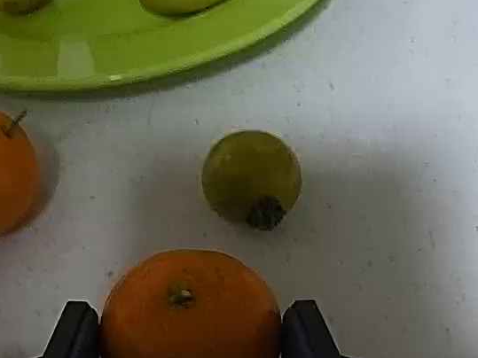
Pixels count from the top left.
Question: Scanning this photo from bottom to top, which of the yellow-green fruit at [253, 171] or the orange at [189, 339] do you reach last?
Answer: The yellow-green fruit

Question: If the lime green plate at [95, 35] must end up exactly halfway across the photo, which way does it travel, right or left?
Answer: Right

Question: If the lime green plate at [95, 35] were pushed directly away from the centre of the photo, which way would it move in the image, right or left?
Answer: Left

